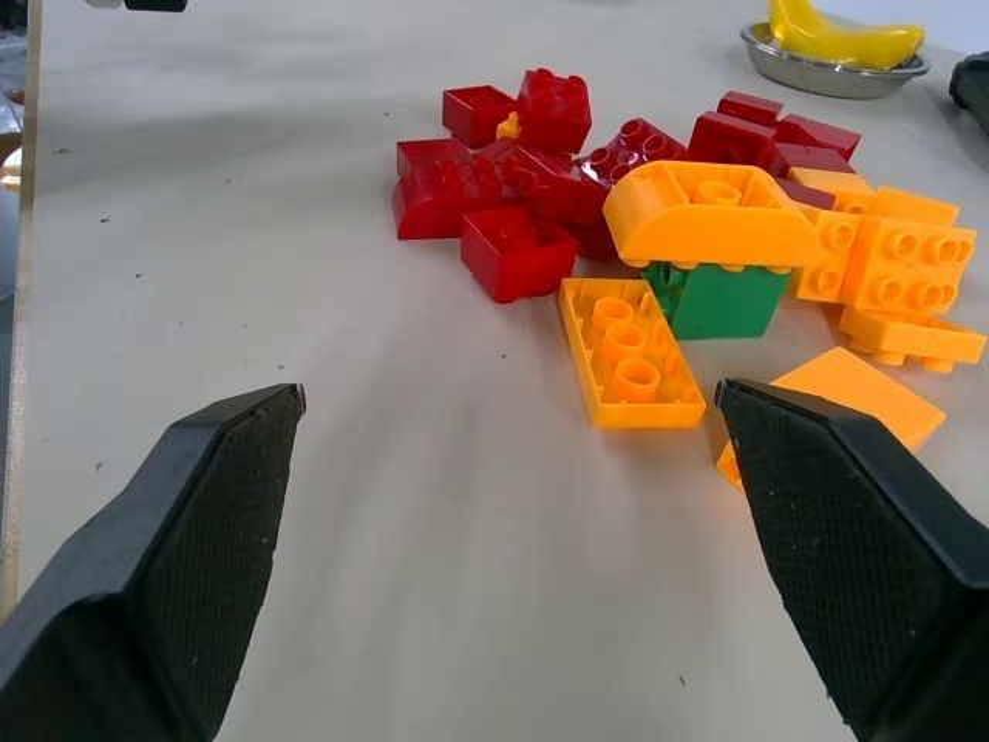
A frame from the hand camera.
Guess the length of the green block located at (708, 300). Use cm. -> roughly 4.2 centimeters
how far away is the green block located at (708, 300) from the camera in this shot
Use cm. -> roughly 20.1 centimeters
